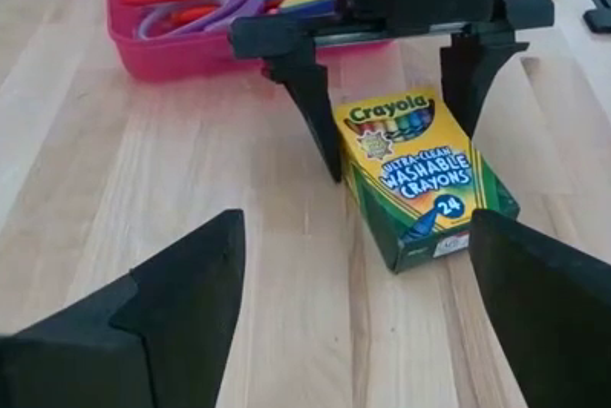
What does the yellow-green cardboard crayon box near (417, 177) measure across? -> 7.4 cm
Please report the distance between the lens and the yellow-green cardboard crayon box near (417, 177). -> 27.0 cm
